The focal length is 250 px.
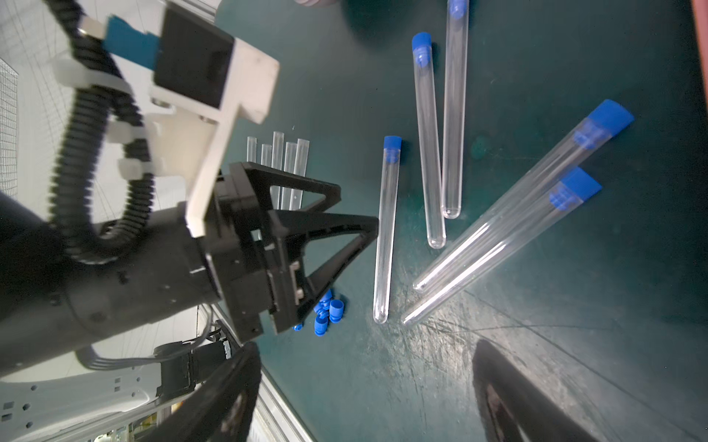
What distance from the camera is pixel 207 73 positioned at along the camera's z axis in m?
0.105

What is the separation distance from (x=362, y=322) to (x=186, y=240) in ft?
0.612

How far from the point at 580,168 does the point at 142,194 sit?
0.751ft

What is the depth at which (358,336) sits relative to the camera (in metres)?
0.263

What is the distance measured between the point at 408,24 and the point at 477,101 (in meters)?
0.110

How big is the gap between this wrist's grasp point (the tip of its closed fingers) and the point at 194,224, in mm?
93

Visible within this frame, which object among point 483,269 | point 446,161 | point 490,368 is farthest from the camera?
point 446,161

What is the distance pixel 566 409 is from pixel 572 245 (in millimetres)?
88

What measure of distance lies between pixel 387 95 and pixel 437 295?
18.1 centimetres

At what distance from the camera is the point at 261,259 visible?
0.126 meters

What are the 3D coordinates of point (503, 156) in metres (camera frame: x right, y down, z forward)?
(0.098, -0.038, 0.171)

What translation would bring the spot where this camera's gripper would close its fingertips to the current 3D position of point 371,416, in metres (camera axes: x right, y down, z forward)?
(0.009, 0.136, 0.152)

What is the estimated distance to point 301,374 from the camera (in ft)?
1.112

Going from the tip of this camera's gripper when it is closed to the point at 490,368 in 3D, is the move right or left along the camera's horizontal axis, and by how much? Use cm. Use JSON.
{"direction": "right", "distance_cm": 4.4}

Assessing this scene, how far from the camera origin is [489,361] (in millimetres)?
88

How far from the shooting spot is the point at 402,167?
23.2 cm

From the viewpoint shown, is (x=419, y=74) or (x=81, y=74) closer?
(x=81, y=74)

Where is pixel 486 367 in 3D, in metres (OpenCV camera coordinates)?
(0.045, 0.051, 0.089)

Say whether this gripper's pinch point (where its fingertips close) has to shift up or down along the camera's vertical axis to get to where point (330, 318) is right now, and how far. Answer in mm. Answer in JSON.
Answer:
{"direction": "down", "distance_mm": 58}

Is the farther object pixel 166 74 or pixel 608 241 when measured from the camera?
pixel 608 241

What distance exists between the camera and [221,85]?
108 mm

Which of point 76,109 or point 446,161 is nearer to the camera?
point 76,109

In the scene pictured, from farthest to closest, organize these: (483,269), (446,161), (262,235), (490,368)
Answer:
(446,161), (483,269), (262,235), (490,368)

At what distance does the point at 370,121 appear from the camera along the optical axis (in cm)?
26.3

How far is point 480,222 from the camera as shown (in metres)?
0.179

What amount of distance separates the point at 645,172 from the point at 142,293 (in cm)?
25.4

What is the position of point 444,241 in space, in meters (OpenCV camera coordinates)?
(0.067, 0.019, 0.199)
